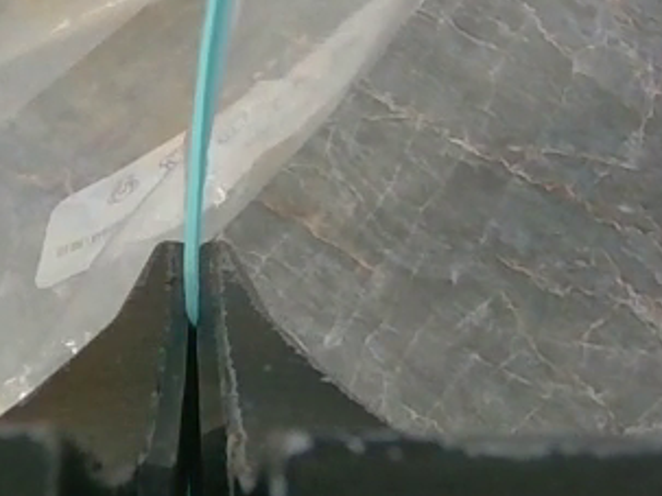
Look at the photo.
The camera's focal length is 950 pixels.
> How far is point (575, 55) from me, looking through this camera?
Point (575, 55) lies at roughly 30cm from the camera.
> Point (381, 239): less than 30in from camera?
Yep.
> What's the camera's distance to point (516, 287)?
From where the picture was taken, point (516, 287) is about 29cm away.
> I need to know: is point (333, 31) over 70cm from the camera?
Nope.
